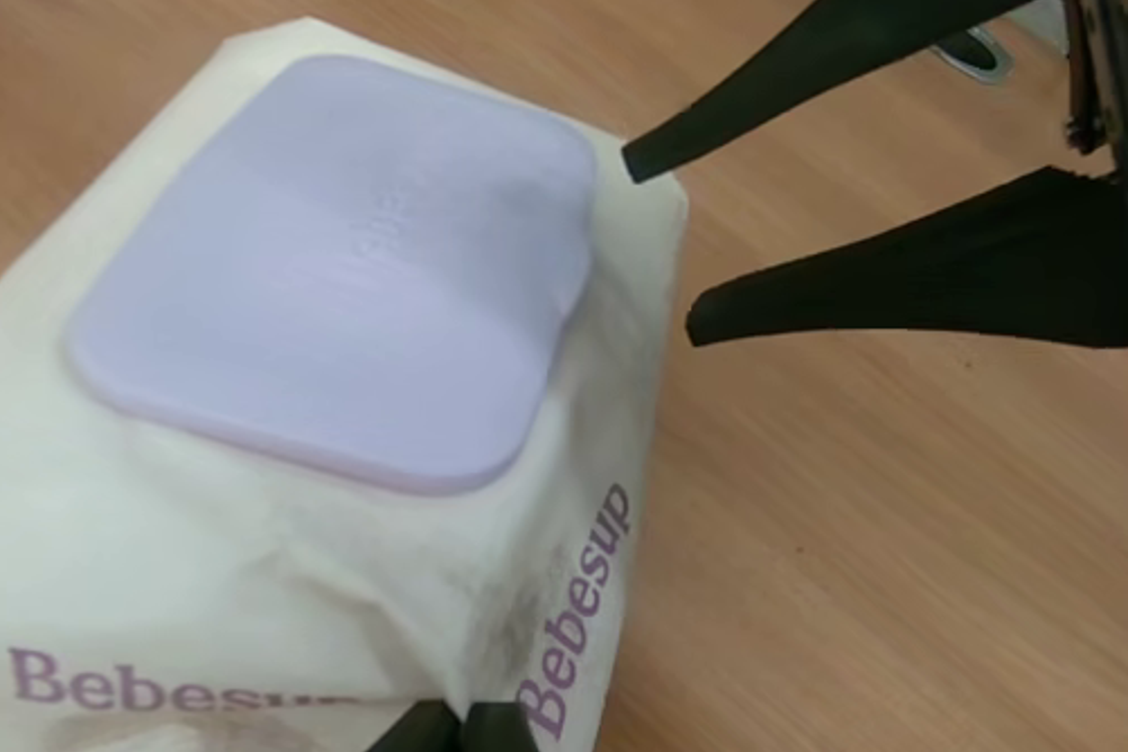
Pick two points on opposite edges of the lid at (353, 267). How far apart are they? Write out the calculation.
Physical size ≈ 7.3 cm
Edges: (153, 207), (562, 330)
Size in pixels = √((562 - 153)² + (330 - 207)²) = 427 px
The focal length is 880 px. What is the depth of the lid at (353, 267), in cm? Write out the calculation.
Depth = focal length × physical size / size in pixels = 880 × 7.3 / 427 = 15.0 cm
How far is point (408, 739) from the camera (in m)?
0.108
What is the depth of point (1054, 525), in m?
0.303
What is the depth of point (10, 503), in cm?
12.0
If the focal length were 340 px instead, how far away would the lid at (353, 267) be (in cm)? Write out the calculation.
Depth = focal length × physical size / size in pixels = 340 × 7.3 / 427 = 5.8 cm
